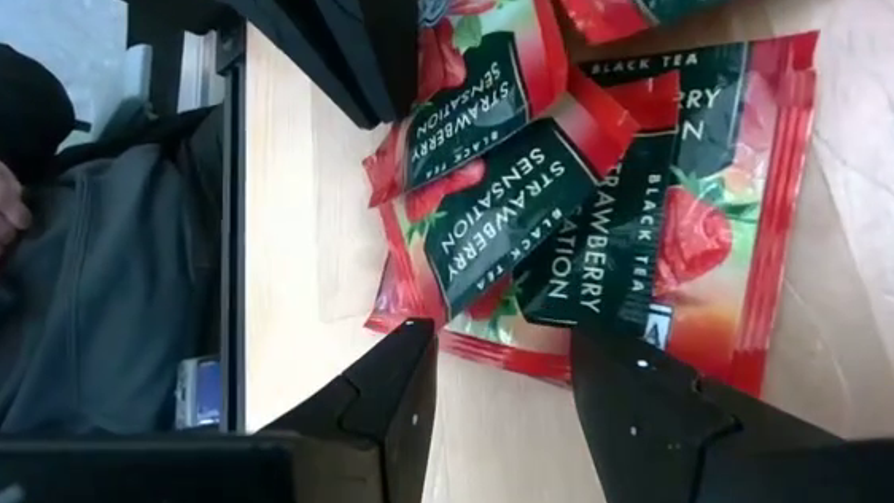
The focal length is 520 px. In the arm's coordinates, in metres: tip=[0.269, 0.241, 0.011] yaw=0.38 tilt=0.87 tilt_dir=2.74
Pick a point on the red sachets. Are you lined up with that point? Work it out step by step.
Red sachets: pixel (579, 207)
Spot straight below the gripper: (531, 332)
Gap right in the image ≈ 0.014 m
Gap up in the image ≈ 0.025 m
Image right, in the arm's axes = (cos(yaw), sin(yaw)) = (cos(0.38), sin(0.38)) = (0.929, 0.371)
Image up, in the arm's axes = (-sin(yaw), cos(yaw)) = (-0.371, 0.929)
Move = gap right × image right + gap up × image up = 0.014 × (0.929, 0.371) + 0.025 × (-0.371, 0.929) = (0.004, 0.028) m
New position = tip + move = (0.269, 0.241) + (0.004, 0.028) = (0.273, 0.269) m
Length of the move = √(0.004² + 0.028²) = 0.028 m
Lined up (within 0.02 m)? 0.028 ≥ 0.02, so no
